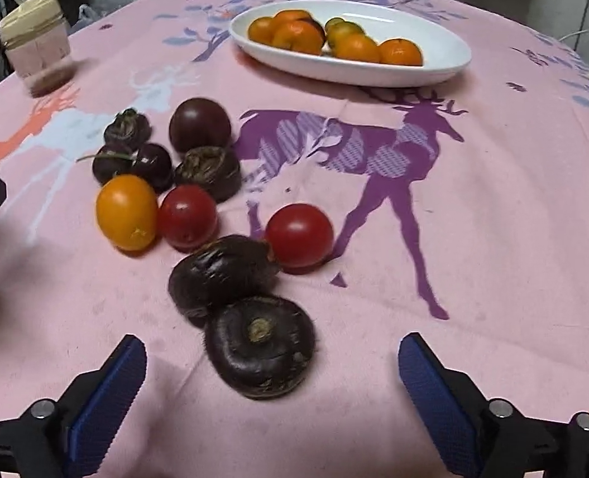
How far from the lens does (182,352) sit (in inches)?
5.17

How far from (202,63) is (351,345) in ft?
0.99

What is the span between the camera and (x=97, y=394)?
0.07 metres

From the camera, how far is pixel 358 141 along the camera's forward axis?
221 mm

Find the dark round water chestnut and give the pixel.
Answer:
(261, 345)

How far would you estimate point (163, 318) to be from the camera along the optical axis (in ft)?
0.46

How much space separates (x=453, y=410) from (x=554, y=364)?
101 millimetres

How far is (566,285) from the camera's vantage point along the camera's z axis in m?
0.15

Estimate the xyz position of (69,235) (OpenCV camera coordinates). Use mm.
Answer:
(-133, -3, 172)

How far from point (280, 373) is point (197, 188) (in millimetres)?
97

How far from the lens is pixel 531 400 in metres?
0.11

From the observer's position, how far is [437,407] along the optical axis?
0.267 feet

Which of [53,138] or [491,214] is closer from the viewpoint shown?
[491,214]

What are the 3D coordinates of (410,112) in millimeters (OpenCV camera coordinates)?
(92, -100, 249)

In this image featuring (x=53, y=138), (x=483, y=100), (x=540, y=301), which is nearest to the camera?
(x=540, y=301)

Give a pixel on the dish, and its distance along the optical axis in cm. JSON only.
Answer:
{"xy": [445, 53], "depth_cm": 31.0}

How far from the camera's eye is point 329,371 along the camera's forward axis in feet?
0.42

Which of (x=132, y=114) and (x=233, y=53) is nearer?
(x=132, y=114)

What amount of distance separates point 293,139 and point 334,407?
167 millimetres
